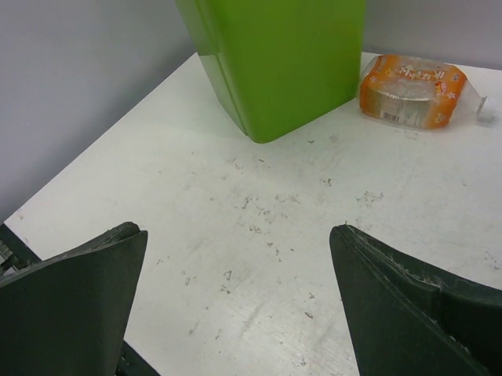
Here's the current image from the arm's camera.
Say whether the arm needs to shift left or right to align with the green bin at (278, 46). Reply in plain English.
With respect to the fingers, the green bin is located on the right.
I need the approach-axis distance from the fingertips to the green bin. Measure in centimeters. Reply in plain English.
Looking down the gripper's axis, the fingertips are behind the green bin by 38.6 cm.
